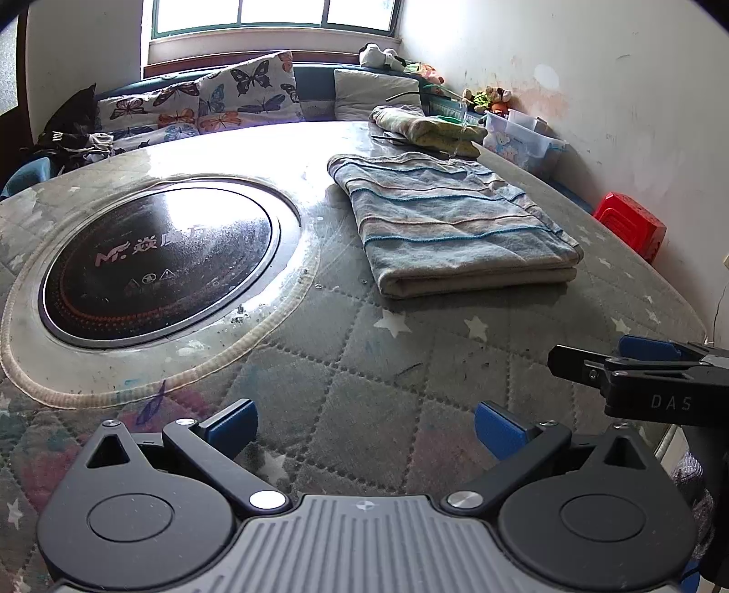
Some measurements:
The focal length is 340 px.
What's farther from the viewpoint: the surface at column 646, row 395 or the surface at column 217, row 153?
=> the surface at column 217, row 153
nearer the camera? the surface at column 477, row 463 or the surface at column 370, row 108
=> the surface at column 477, row 463
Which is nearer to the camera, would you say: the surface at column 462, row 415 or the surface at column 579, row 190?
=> the surface at column 462, row 415
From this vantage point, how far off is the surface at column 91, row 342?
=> 170 millimetres
